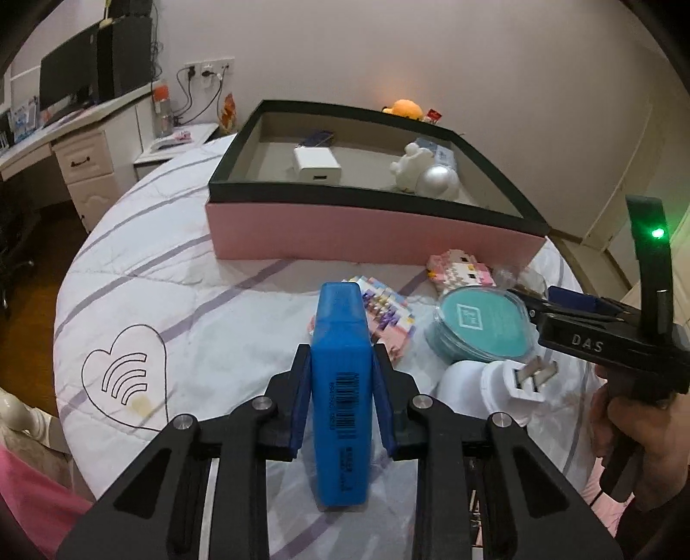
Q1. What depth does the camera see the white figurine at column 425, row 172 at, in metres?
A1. 0.226 metres

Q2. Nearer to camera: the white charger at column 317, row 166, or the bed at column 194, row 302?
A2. the bed

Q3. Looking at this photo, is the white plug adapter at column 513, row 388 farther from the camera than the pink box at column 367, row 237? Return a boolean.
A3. false

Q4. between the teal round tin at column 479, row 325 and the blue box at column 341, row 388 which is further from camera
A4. the teal round tin

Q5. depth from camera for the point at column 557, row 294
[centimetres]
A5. 18.9 centimetres

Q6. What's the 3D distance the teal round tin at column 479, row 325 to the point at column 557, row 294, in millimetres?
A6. 137 millimetres

